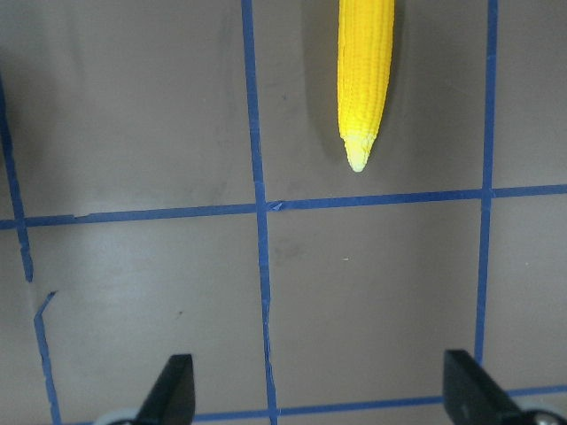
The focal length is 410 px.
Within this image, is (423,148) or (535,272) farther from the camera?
(535,272)

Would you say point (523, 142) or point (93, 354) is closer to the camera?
point (523, 142)

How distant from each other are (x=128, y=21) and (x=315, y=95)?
18.8 cm

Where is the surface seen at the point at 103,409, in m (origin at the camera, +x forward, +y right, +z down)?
(0.468, -0.207, 0.224)

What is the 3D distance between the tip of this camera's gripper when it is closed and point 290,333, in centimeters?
30.7

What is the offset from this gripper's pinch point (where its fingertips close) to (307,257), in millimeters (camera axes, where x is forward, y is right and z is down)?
(280, 13, -11)

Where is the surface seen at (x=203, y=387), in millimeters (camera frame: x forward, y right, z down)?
(468, -93, 198)

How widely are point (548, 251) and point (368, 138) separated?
0.25 m

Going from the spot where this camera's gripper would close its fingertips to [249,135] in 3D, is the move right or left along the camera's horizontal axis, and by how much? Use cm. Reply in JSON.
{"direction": "left", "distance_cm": 4.7}

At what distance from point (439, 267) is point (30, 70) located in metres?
0.46

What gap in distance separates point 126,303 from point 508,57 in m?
0.47

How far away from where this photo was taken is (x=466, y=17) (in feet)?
1.29

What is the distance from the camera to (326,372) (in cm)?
47.1

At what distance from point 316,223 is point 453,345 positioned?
0.709 feet

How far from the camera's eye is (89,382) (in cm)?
46.1

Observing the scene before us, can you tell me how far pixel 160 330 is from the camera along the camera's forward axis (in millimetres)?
451

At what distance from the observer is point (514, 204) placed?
0.44m

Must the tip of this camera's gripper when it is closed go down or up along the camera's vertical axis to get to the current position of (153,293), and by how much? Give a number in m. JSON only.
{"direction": "down", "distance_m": 0.028}

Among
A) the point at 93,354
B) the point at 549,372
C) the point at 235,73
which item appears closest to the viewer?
the point at 235,73

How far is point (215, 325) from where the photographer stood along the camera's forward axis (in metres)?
0.45

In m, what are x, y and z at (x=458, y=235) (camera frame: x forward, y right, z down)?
(0.442, 0.187, 0.023)

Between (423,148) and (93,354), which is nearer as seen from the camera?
(423,148)

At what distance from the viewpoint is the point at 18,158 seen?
40.5 centimetres

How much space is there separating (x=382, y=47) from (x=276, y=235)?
207 mm

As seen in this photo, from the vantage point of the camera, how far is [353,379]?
0.47 meters

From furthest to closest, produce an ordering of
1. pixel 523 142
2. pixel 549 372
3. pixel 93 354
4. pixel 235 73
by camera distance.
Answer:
pixel 549 372 > pixel 93 354 > pixel 523 142 > pixel 235 73

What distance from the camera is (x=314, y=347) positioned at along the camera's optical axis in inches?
18.25
